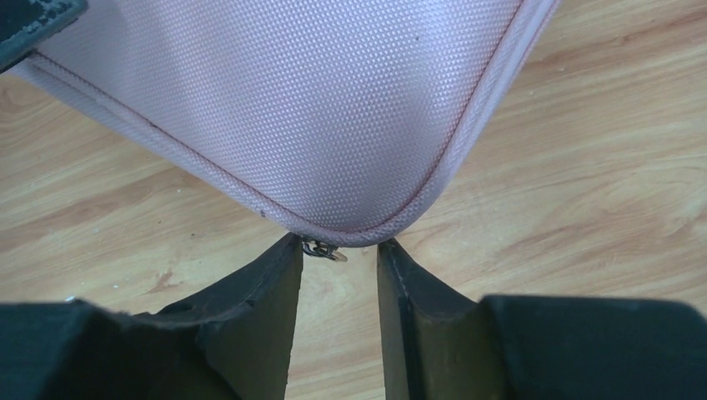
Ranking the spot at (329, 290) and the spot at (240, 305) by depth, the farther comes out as the spot at (329, 290).
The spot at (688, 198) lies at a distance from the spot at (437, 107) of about 17.0 cm.
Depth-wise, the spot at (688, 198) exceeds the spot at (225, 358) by 12.7 cm.
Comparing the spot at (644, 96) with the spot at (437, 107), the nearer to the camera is the spot at (437, 107).
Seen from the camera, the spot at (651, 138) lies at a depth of 18.8 cm.
